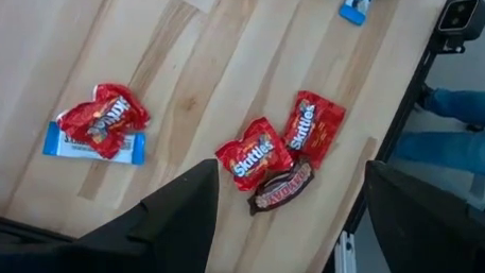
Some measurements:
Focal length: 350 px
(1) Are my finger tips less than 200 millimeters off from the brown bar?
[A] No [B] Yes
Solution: A
